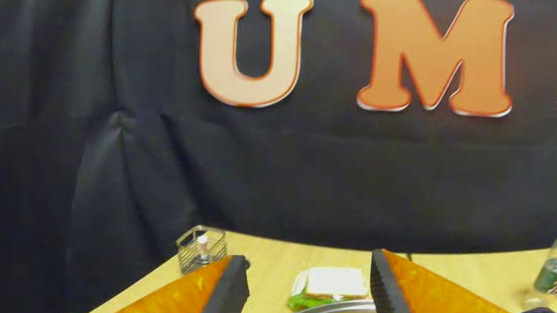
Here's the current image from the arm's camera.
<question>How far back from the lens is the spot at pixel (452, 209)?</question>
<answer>62.6 cm.</answer>
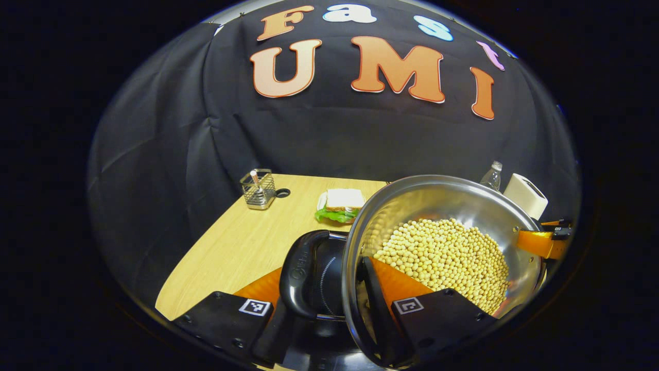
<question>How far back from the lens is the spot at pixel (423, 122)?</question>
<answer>44.6 cm.</answer>
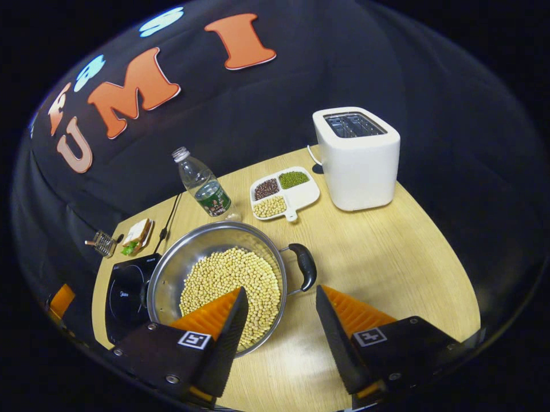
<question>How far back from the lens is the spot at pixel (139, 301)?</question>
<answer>24.3 cm.</answer>
